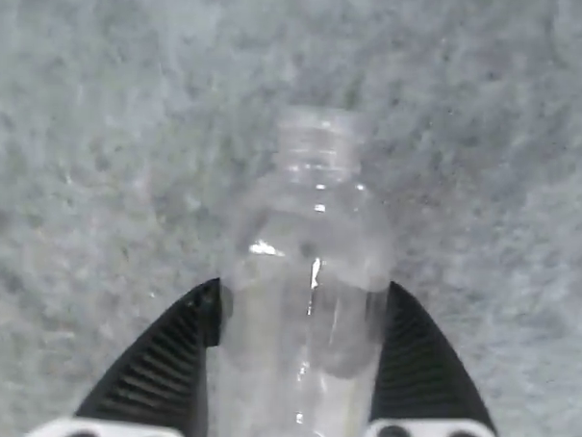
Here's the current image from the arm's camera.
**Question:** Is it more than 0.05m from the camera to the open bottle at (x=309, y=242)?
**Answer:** Yep.

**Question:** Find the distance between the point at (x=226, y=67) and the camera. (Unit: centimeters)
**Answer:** Approximately 11.0cm.

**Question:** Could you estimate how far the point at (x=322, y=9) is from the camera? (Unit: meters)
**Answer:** Approximately 0.106m.

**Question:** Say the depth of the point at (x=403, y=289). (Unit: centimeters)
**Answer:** Approximately 12.5cm.

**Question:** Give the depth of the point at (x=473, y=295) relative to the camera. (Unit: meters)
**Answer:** Approximately 0.133m.

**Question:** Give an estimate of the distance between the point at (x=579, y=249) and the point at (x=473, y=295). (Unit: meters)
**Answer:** Approximately 0.034m.

